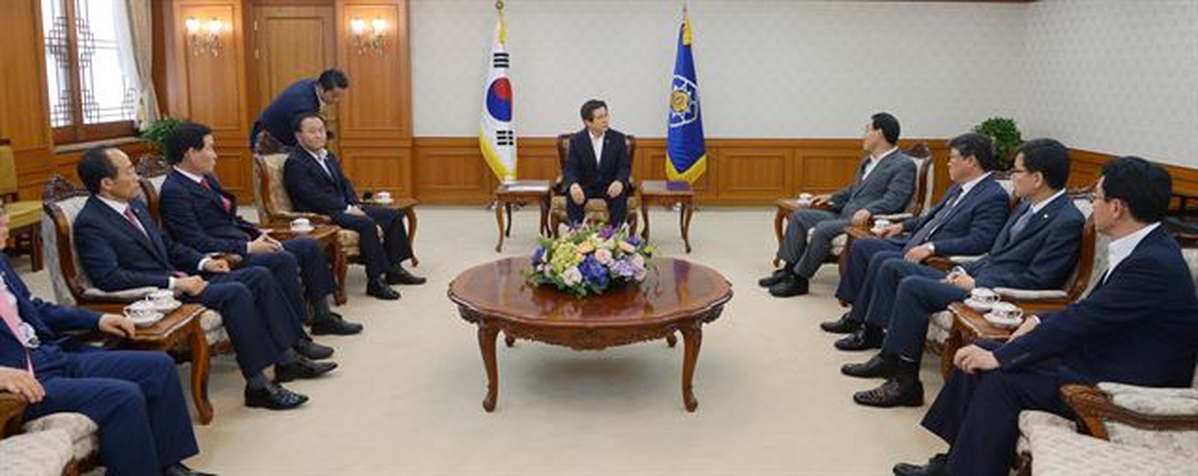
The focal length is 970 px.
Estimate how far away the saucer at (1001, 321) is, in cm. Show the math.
Edges: (983, 317), (1023, 320)
Physical span ≈ 14.7 cm
Span in pixels = √((1023 - 983)² + (320 - 317)²) = 40 px
Depth = focal length × physical span / span in pixels = 970 × 14.7 / 40 = 356.5 cm
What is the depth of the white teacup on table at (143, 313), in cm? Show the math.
Edges: (132, 302), (154, 324)
Physical span ≈ 11.5 cm
Span in pixels = √((154 - 132)² + (324 - 302)²) = 31 px
Depth = focal length × physical span / span in pixels = 970 × 11.5 / 31 = 359.8 cm
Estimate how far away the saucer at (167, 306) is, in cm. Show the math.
Edges: (151, 307), (182, 303)
Physical span ≈ 12.1 cm
Span in pixels = √((182 - 151)² + (307 - 303)²) = 31 px
Depth = focal length × physical span / span in pixels = 970 × 12.1 / 31 = 378.6 cm
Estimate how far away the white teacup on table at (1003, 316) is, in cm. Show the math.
Edges: (984, 313), (1023, 320)
Physical span ≈ 14.6 cm
Span in pixels = √((1023 - 984)² + (320 - 313)²) = 40 px
Depth = focal length × physical span / span in pixels = 970 × 14.6 / 40 = 354.1 cm
